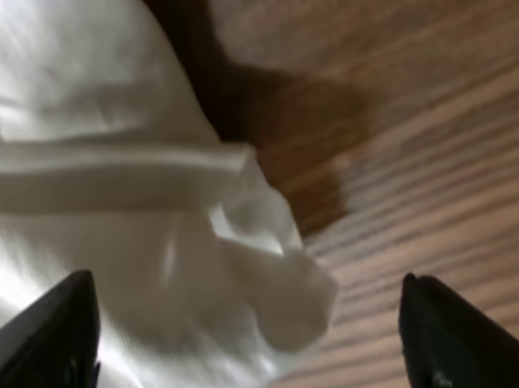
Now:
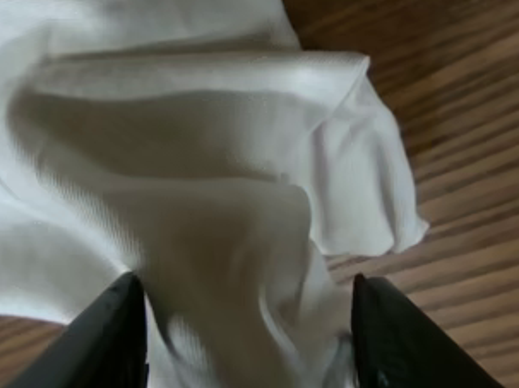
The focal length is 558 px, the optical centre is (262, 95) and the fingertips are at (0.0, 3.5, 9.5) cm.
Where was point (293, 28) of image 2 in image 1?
[209, 119]
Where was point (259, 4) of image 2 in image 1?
[170, 103]
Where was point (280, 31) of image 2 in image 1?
[193, 124]
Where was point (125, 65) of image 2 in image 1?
[56, 153]
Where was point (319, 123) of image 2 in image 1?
[217, 202]
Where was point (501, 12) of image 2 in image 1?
[382, 109]
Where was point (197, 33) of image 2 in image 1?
[116, 127]
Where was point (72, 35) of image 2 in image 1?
[15, 128]
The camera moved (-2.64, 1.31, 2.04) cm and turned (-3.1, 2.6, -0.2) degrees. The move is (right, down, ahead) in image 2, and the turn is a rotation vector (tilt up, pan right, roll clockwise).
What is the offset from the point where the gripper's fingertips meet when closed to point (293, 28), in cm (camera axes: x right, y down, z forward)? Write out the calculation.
Match in image 1: (209, 119)
Lens distortion: small
Without the rotation = (209, 119) rotated by (3.1, -2.6, 0.2) degrees = (183, 89)
Shift in x = 183 − 293 = -110 px
Pixels from centre = 183 − 262 = -79 px
Depth = (focal length × move right − pixels from centre × move ahead) ÷ shift = (558 × (-2.64) − (-79) × 2.04) ÷ (-110) = (-1473.12 − (-161.16)) ÷ (-110) = -1311.96 ÷ (-110) = 11.9 cm
Right of the camera = (x − centre x) × depth ÷ focal length = (293 − 262) × 11.9 ÷ 558 = 0.7 cm
Down from the camera = (y − centre y) × depth ÷ focal length = (28 − 95) × 11.9 ÷ 558 = -1.4 cm
Offset = (right, down, depth) − fingertips = (0.7, -1.4, 11.9) − (0.0, 3.5, 9.5) = (0.7, -4.9, 2.4) cm
Is that point where the fingertips would close? no
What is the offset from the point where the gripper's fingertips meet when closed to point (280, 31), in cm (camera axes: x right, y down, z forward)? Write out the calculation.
Match in image 1: (193, 124)
Lens distortion: small
Without the rotation = (193, 124) rotated by (3.1, -2.6, 0.2) degrees = (167, 94)
Shift in x = 167 − 280 = -113 px
Pixels from centre = 167 − 262 = -95 px
Depth = (focal length × move right − pixels from centre × move ahead) ÷ shift = (558 × (-2.64) − (-95) × 2.04) ÷ (-113) = (-1473.12 − (-193.8)) ÷ (-113) = -1279.32 ÷ (-113) = 11.3 cm
Right of the camera = (x − centre x) × depth ÷ focal length = (280 − 262) × 11.3 ÷ 558 = 0.4 cm
Down from the camera = (y − centre y) × depth ÷ focal length = (31 − 95) × 11.3 ÷ 558 = -1.3 cm
Offset = (right, down, depth) − fingertips = (0.4, -1.3, 11.3) − (0.0, 3.5, 9.5) = (0.4, -4.8, 1.8) cm
Is that point where the fingertips would close? no
